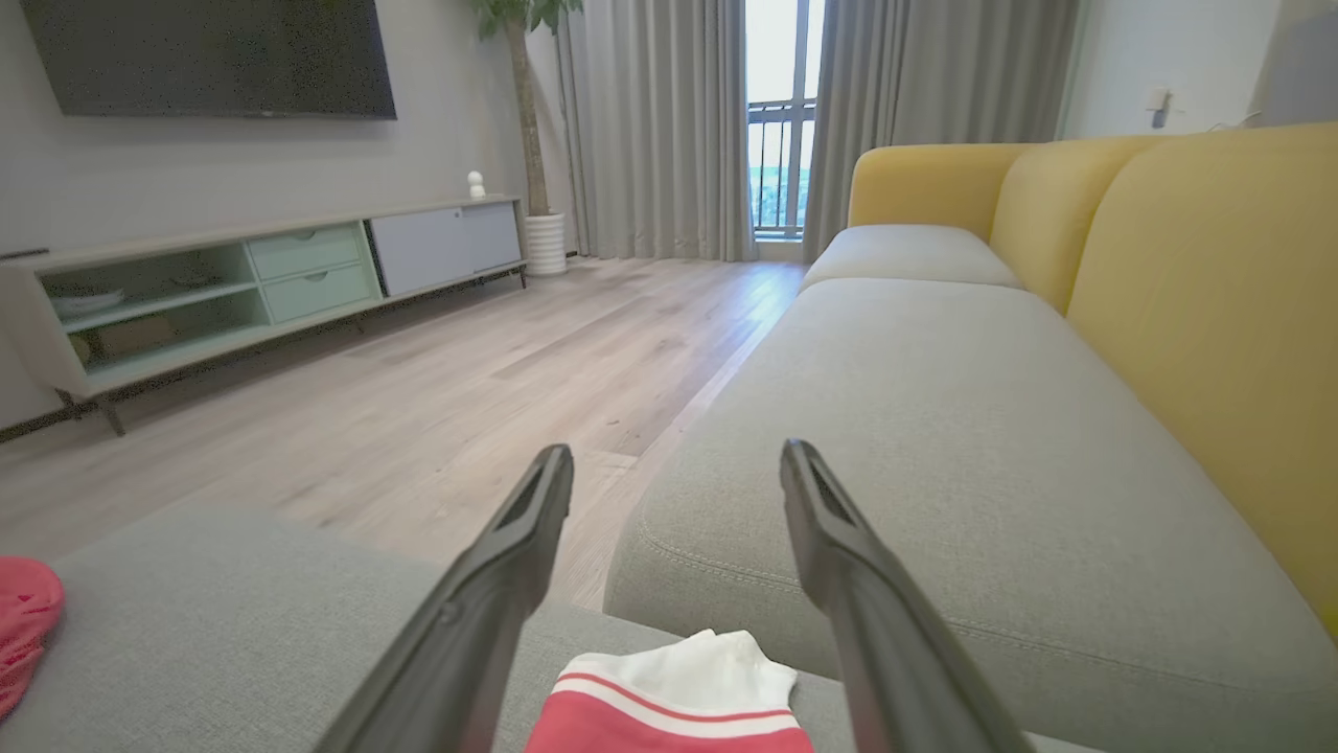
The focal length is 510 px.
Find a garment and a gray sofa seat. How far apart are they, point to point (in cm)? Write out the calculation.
Garment: at (685, 697), depth: about 27.0 cm
Gray sofa seat: at (931, 263), depth: about 142.5 cm
Gap in the image plane: about 92.5 cm
Depth gap = 142.5 - 27.0 = 115.5 cm
Distance = sqrt(gap in the image plane^2 + depth gap^2) = sqrt(92.5^2 + 115.5^2) = 148.0 cm
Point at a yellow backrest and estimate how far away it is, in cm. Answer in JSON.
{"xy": [1205, 291], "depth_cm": 61.8}
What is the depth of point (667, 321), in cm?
224.1
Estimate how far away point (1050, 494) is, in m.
0.45
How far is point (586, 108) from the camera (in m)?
3.47
